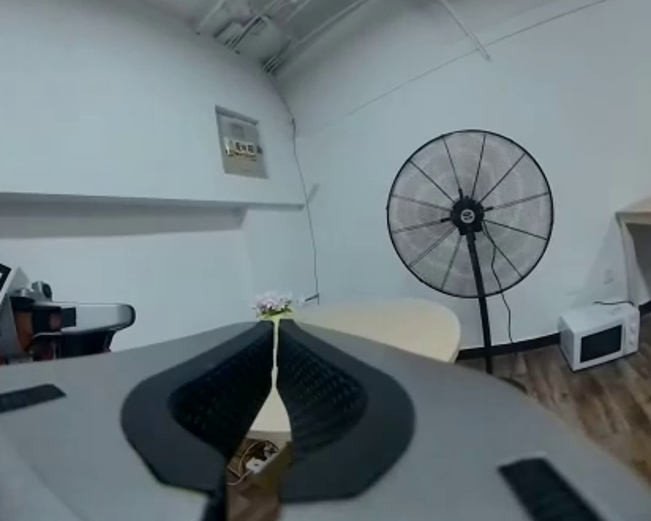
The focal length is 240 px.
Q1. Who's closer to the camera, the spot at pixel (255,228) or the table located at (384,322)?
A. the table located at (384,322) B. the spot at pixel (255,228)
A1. A. the table located at (384,322)

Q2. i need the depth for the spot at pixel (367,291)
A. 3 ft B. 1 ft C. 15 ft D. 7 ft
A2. D. 7 ft

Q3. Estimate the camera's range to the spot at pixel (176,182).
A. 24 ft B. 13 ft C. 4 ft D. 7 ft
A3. C. 4 ft

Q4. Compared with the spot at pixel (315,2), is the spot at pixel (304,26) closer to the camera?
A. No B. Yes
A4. A. No

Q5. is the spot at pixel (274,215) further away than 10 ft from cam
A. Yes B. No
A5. B. No

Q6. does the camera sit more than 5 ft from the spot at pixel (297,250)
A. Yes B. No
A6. A. Yes

